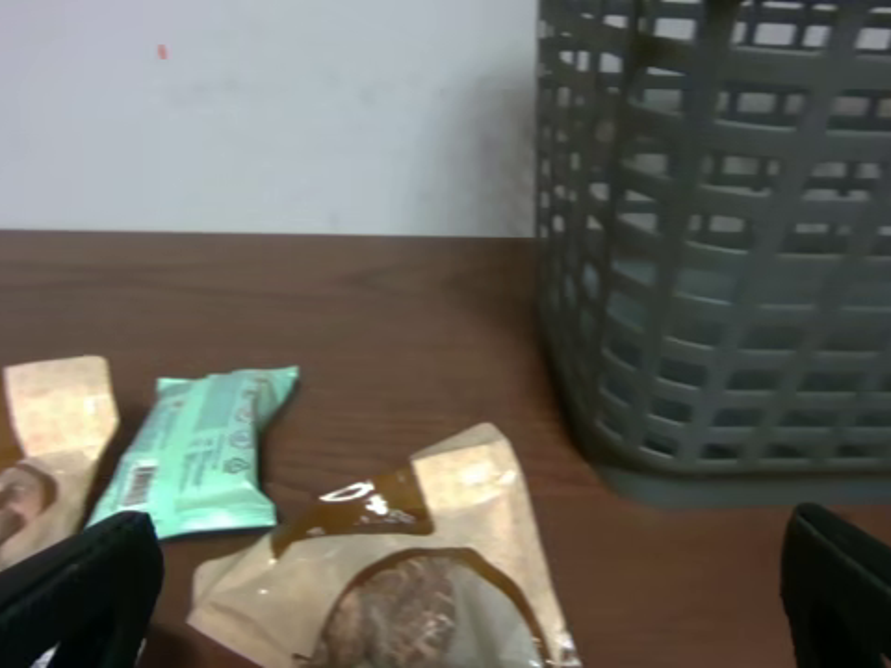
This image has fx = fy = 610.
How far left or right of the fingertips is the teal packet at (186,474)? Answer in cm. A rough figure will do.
I'd say 12 centimetres left.
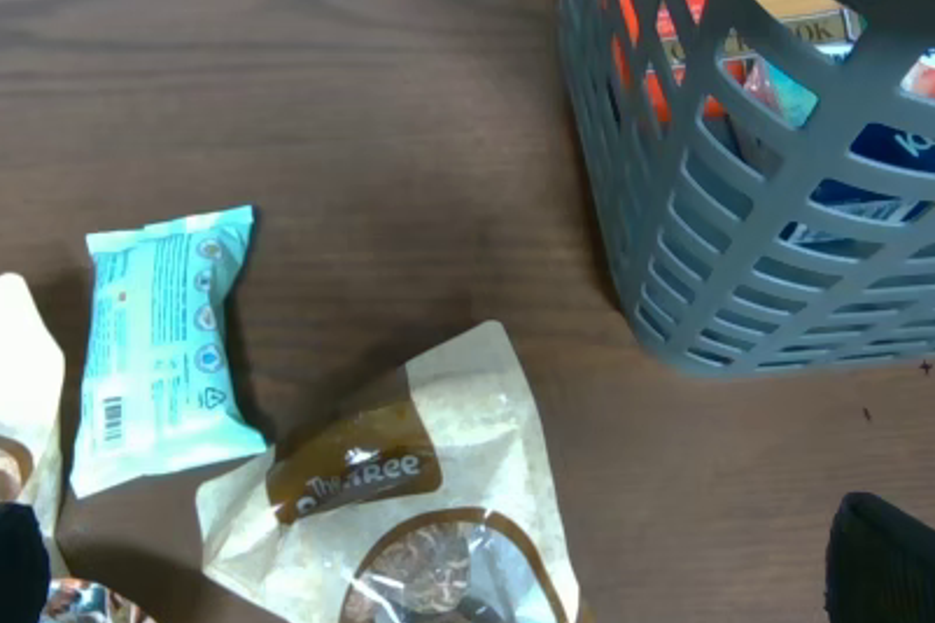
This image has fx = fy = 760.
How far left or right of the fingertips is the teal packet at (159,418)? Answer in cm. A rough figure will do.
I'd say 10 centimetres left.
